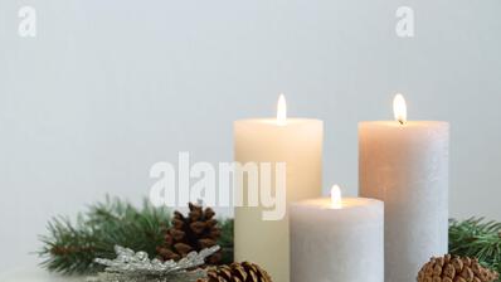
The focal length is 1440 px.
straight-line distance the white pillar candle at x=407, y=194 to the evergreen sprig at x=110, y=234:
0.31 m
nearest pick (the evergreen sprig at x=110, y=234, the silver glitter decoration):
The silver glitter decoration
